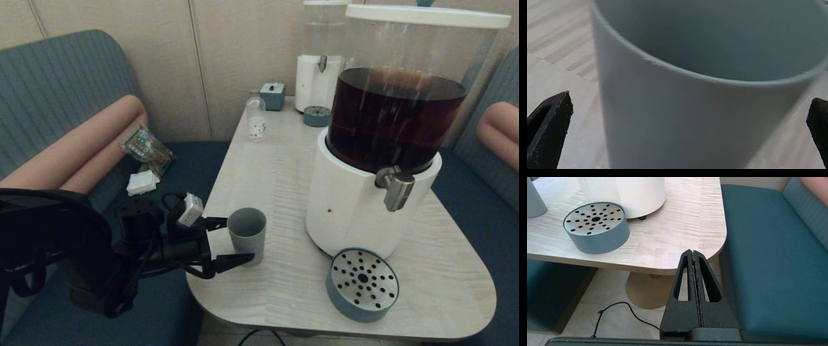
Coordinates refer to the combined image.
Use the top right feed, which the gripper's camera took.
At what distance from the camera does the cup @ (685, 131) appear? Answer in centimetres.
about 10.1 cm
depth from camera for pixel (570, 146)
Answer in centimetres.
about 19.1 cm
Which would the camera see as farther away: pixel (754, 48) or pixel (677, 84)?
pixel (754, 48)
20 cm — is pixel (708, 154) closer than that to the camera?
yes
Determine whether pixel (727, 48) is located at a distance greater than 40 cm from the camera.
no
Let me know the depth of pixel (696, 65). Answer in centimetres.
about 16.2 cm
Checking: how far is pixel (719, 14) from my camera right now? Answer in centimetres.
about 14.8 cm
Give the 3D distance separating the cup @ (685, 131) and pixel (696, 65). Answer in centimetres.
about 6.6 cm
